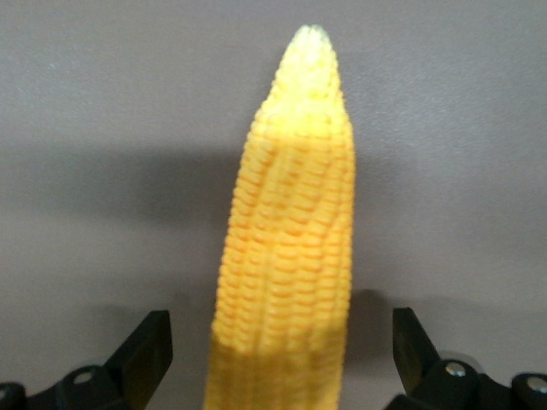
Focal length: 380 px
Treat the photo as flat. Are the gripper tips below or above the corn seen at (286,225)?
below
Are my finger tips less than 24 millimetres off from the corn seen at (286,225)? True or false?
false
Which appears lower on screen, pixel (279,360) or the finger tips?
pixel (279,360)
